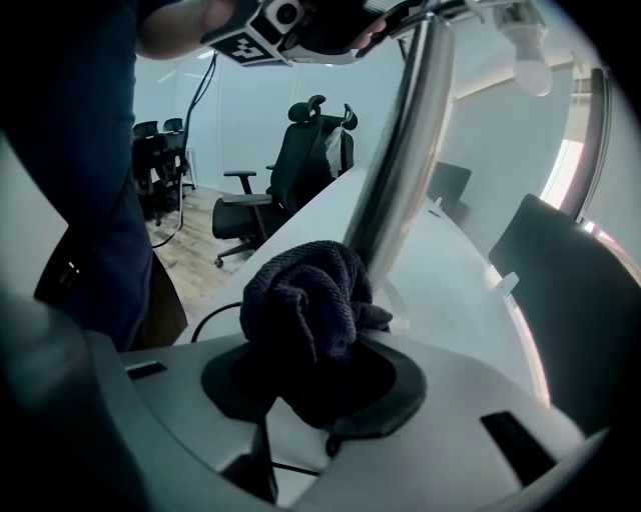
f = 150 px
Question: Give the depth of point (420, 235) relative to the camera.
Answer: 38.6 centimetres

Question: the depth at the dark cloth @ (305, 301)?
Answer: 7.7 centimetres

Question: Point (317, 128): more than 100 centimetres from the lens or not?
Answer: nope

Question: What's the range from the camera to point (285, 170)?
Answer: 87.9 centimetres

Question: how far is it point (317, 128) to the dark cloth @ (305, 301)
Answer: 85.0 centimetres

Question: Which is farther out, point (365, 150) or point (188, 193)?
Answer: point (188, 193)

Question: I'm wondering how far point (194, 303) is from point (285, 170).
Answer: 115.2 centimetres

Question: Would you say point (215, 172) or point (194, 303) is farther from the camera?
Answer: point (215, 172)

